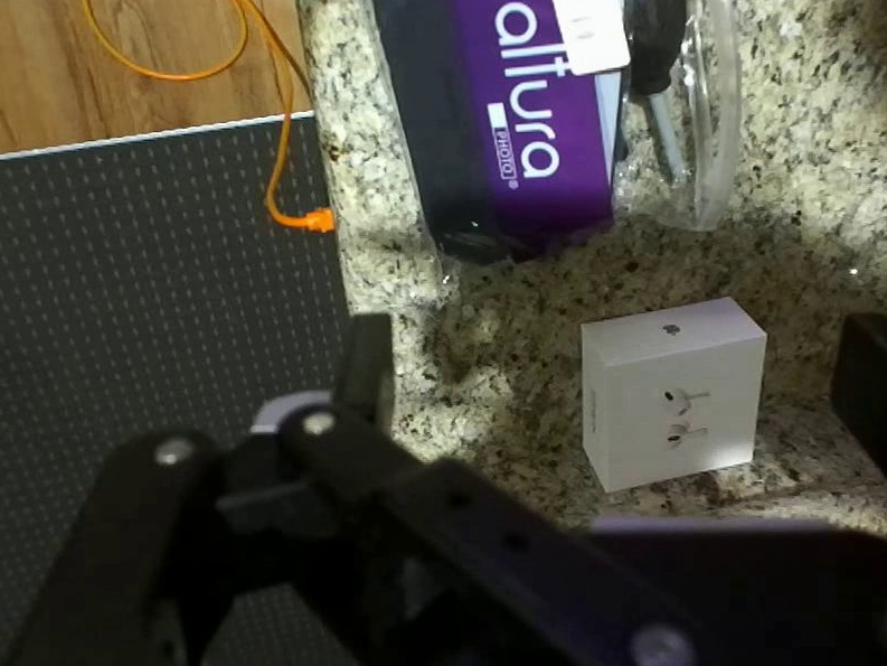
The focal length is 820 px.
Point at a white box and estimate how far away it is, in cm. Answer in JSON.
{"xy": [671, 359], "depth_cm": 47.4}
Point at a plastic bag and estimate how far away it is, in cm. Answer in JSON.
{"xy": [547, 160], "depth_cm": 38.4}
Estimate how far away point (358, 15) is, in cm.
38.9
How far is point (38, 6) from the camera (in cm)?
113.3
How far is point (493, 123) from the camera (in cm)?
38.0
